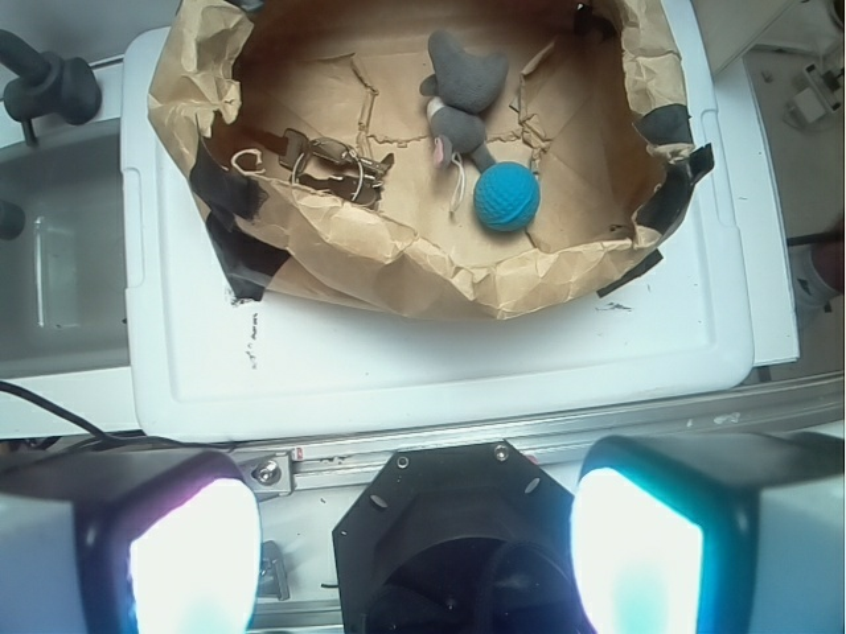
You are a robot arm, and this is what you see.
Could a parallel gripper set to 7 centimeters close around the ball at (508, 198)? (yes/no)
yes
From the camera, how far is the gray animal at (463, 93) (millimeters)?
I'd say 257 millimeters.
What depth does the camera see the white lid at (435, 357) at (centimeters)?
The depth is 28.8 centimeters.
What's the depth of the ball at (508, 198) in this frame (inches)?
Somewhere near 10.2 inches.
